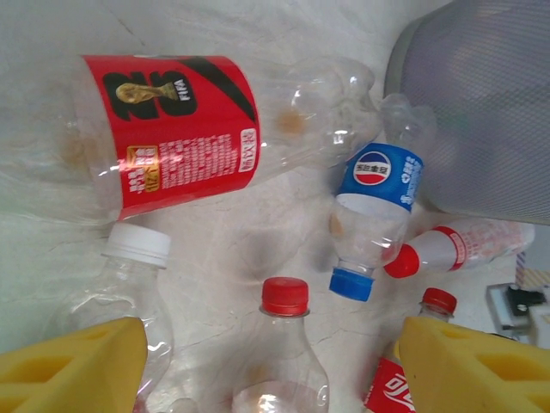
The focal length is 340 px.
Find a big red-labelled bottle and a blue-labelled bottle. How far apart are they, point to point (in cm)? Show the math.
Big red-labelled bottle: pixel (172, 128), depth ≈ 13.0 cm
Blue-labelled bottle: pixel (375, 177), depth ≈ 23.8 cm
Difference in the image plane ≈ 11.3 cm
Depth difference = 23.8 - 13.0 = 10.8 cm
Total distance = √(difference in the image plane² + depth difference²) = √(11.3² + 10.8²) = 15.6 cm
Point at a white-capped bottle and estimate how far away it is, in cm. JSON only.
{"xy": [130, 284], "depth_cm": 19.0}
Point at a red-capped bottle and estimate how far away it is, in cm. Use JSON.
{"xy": [284, 296], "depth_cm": 20.5}
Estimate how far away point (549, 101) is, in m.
0.214
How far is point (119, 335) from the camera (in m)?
0.078
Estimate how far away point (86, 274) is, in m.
0.177
